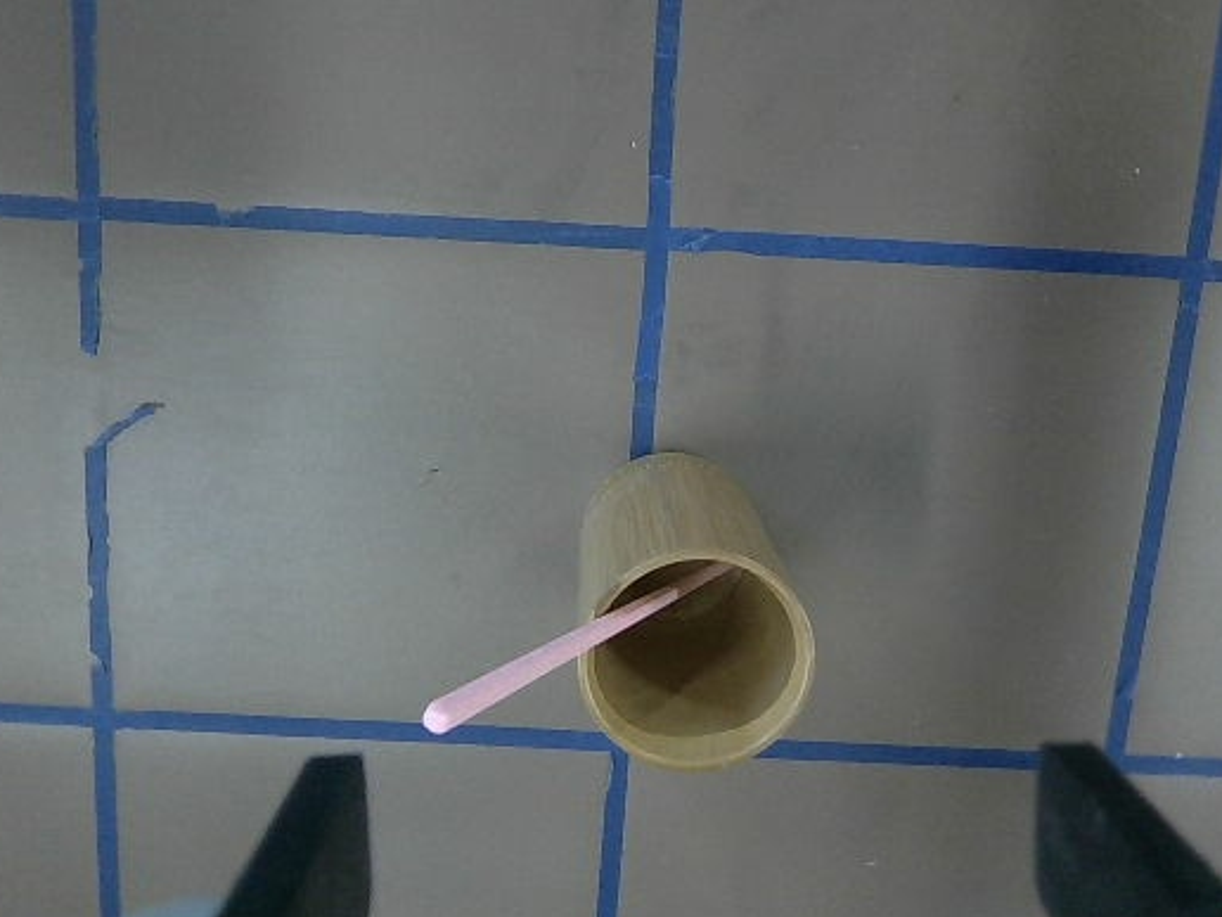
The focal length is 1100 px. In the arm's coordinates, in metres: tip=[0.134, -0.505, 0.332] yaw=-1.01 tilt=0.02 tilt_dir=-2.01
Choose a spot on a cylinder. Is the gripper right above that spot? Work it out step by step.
Cylinder: pixel (669, 512)
Spot straight below the gripper: (632, 407)
Offset right in the picture ≈ 0.011 m
Offset up in the picture ≈ -0.027 m
Picture right, in the arm's axes = (cos(yaw), sin(yaw)) = (cos(-1.01), sin(-1.01)) = (0.532, -0.847)
Picture up, in the arm's axes = (-sin(yaw), cos(yaw)) = (0.847, 0.532)
Move = offset right * picture right + offset up * picture up = 0.011 * (0.532, -0.847) + (-0.027) * (0.847, 0.532) = (-0.017, -0.024) m
New position = tip + move = (0.134, -0.505) + (-0.017, -0.024) = (0.117, -0.529) m
Distance to move = sqrt((-0.017)^2 + (-0.024)^2) = 0.029 m
Lined up (within 0.02 m)? 0.029 >= 0.02, so no
